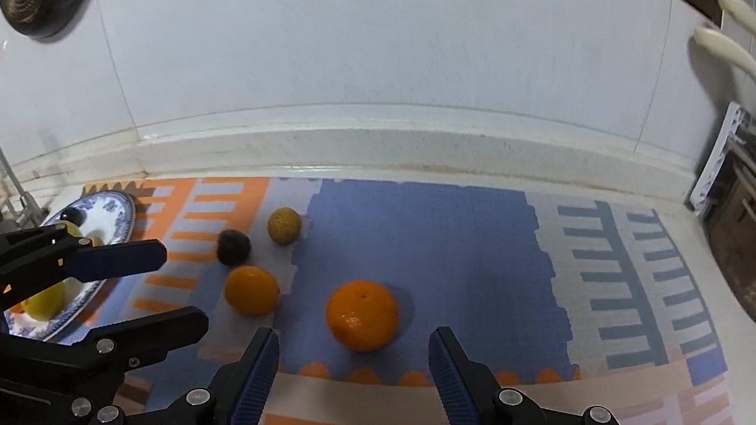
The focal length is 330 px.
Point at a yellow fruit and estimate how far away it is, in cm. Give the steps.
Location: (285, 222)
Edges: (284, 207), (284, 245)
Size in the image = 245 - 207 = 38 px
Real size: about 2.9 cm
Distance from the camera = focal length * real size / size in the image = 330 * 2.9 / 38 = 25.2 cm
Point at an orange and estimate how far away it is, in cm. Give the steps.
Location: (362, 312)
Edges: (326, 315), (398, 315)
Size in the image = 398 - 326 = 72 px
Real size: about 3.9 cm
Distance from the camera = focal length * real size / size in the image = 330 * 3.9 / 72 = 17.9 cm
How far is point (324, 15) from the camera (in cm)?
22.5
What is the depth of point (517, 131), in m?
0.272
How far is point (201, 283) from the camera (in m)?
0.225
